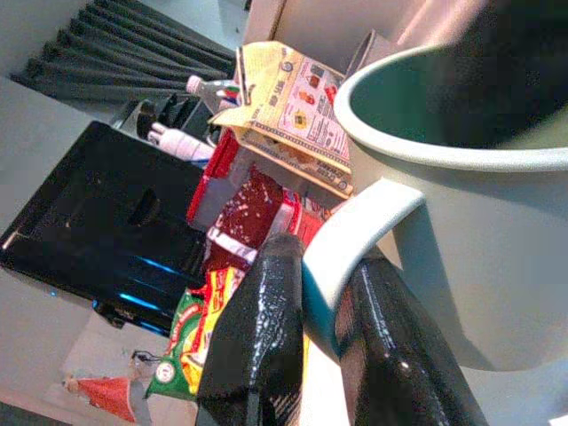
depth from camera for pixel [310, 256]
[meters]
around 0.083 m
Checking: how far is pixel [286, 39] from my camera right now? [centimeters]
around 57.2 cm
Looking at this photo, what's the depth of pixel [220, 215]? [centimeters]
around 53.4 cm
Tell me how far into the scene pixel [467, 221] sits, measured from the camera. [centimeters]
around 8.4 cm
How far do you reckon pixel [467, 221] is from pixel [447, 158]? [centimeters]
around 1.9 cm
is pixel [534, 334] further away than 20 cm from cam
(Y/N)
N
